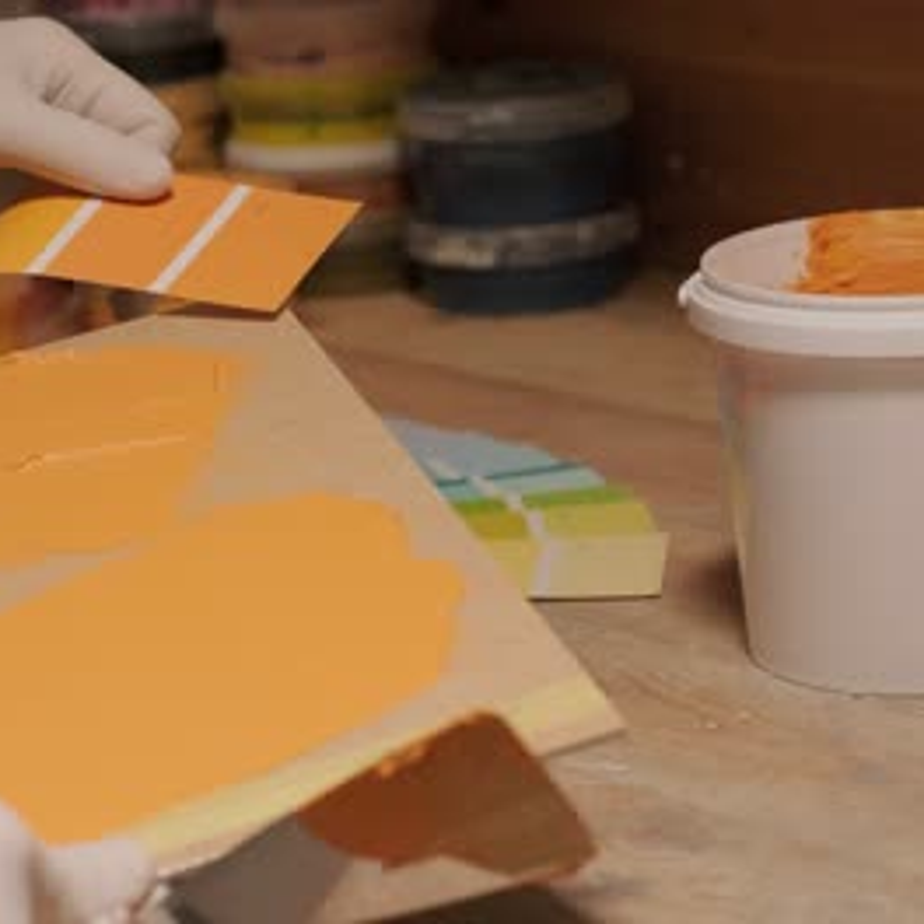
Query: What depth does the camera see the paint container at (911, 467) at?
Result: 105.0 cm.
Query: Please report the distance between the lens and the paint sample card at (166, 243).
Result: 109.4 cm.
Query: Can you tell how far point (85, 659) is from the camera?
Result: 94.2 cm.
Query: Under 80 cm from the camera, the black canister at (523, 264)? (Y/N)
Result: N.
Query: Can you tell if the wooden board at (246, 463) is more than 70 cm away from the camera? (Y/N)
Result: Y.
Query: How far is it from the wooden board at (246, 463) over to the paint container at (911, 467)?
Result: 18.4 cm.
